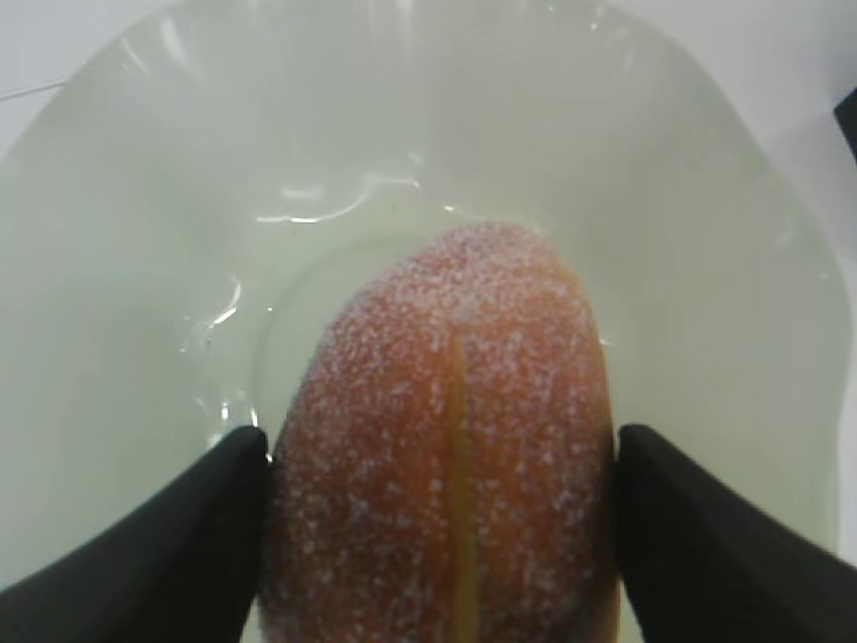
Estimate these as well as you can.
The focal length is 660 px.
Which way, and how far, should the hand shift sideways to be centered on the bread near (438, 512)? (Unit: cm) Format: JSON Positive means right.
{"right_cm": -0.1}

